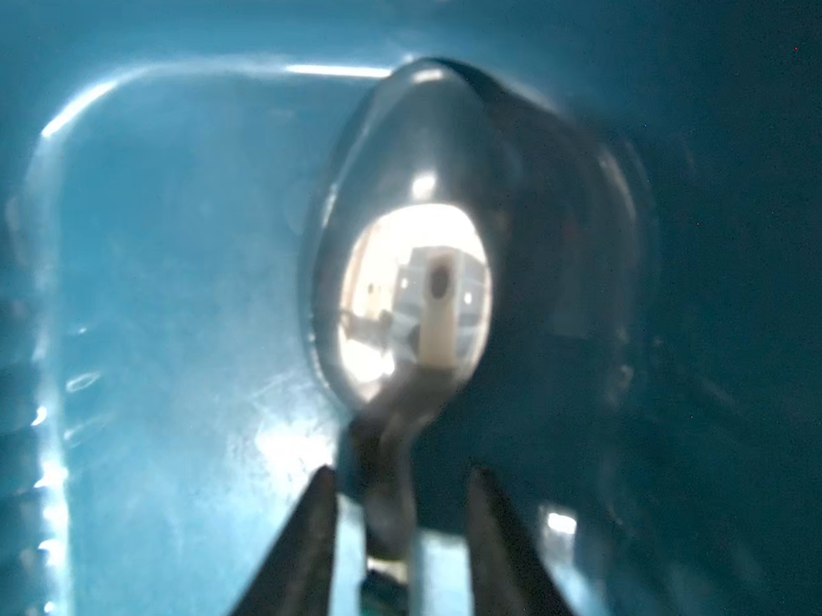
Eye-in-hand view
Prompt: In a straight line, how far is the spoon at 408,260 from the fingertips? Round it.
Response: 5 centimetres

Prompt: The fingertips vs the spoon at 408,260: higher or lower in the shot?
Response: lower

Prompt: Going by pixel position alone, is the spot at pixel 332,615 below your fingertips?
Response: yes

